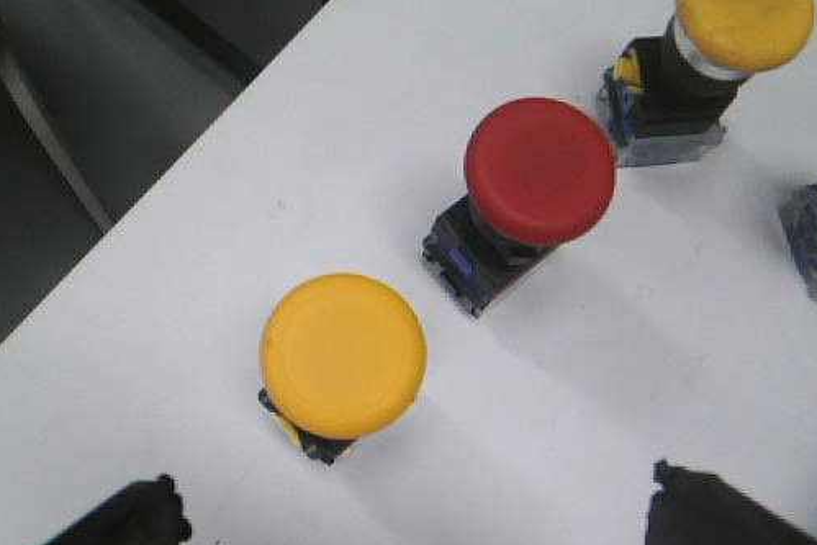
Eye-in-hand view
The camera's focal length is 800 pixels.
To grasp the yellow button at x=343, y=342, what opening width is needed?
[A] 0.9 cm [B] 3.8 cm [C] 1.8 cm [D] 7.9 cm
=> B
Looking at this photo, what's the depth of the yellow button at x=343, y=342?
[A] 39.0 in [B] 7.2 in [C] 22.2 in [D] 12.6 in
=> B
